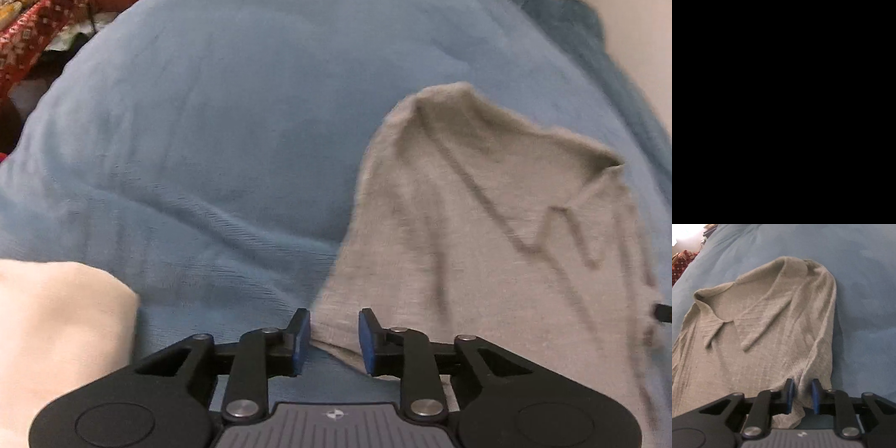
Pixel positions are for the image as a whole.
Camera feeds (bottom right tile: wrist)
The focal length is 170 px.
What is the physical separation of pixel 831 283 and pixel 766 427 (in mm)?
221

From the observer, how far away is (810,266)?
10.39 inches

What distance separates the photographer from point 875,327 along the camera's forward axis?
0.613 feet

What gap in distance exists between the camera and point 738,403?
7.8cm

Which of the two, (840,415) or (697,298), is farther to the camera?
(697,298)

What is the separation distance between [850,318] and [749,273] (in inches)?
8.14

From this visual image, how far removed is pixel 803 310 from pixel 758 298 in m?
0.098

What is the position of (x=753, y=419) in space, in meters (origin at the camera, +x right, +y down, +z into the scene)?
(-0.014, 0.035, 0.065)

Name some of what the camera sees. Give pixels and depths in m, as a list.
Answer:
- grey collared shirt [753, 339]: 0.263 m

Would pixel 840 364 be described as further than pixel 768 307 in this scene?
No

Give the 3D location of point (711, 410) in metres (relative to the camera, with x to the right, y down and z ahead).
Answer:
(-0.037, 0.036, 0.072)

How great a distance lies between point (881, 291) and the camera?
0.200 meters

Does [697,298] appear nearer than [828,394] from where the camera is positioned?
No

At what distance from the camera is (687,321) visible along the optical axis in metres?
0.385

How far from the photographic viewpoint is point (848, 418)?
0.061m

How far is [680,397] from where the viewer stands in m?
0.267

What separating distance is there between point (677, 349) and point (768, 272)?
278mm

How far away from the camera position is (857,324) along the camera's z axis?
0.659ft
